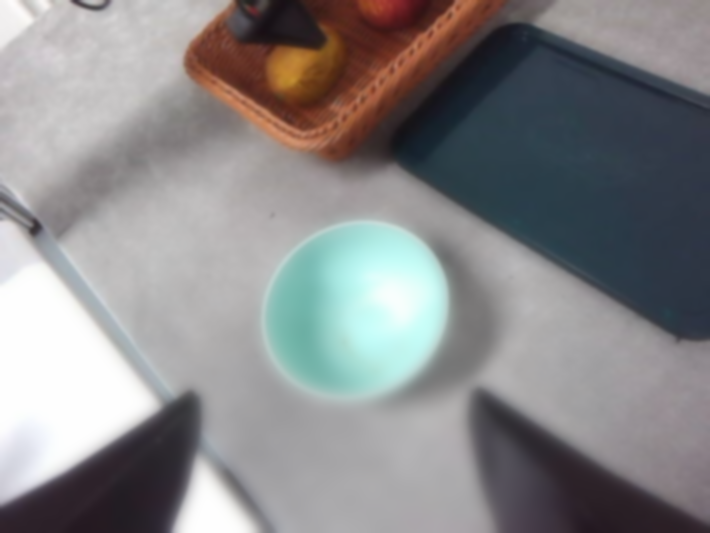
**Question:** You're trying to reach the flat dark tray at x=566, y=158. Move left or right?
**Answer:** right

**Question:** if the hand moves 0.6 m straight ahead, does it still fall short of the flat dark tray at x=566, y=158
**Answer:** nope

